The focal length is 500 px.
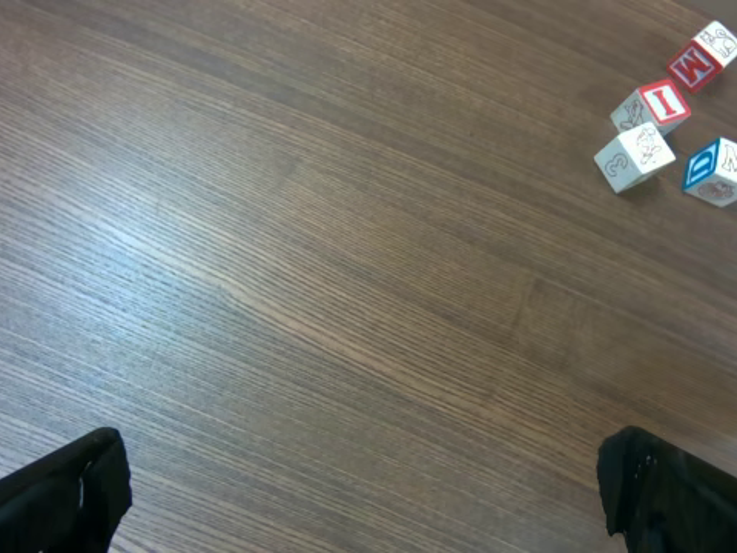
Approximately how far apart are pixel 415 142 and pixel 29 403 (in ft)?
0.866

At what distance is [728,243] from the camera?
0.340m

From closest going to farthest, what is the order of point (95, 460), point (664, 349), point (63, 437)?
point (95, 460), point (63, 437), point (664, 349)

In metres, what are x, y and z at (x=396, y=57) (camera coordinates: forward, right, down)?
(0.346, 0.020, -0.152)

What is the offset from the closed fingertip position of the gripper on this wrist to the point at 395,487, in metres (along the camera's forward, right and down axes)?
(0.167, 0.014, 0.077)

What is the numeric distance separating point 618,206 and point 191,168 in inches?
10.97

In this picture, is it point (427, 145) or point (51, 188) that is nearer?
point (51, 188)

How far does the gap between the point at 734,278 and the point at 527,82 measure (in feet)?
0.642

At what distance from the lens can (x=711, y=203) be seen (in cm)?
34.6

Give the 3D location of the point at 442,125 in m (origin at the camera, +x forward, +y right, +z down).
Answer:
(0.334, 0.050, -0.102)

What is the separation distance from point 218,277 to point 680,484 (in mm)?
248

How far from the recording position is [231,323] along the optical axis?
0.275 metres

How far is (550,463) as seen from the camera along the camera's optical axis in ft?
0.910

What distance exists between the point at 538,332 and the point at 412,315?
78 mm

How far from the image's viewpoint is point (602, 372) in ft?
0.978

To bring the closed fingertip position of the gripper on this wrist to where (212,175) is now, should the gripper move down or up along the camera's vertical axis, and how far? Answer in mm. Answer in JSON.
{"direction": "up", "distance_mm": 94}

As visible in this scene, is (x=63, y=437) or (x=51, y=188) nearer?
(x=63, y=437)

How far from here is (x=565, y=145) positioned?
344 mm

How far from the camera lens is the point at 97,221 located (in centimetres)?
28.1

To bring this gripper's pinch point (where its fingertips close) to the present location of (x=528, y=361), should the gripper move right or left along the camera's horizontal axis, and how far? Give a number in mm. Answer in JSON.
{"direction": "right", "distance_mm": 95}

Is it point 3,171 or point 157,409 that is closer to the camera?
point 157,409

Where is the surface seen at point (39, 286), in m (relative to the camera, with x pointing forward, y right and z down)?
(0.267, -0.177, 0.005)

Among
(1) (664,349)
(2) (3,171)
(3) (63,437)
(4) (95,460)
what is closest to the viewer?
(4) (95,460)

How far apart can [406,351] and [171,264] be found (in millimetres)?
141

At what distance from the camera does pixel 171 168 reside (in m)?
0.297

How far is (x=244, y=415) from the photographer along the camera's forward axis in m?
0.262

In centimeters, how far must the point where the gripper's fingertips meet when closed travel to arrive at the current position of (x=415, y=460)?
18.6
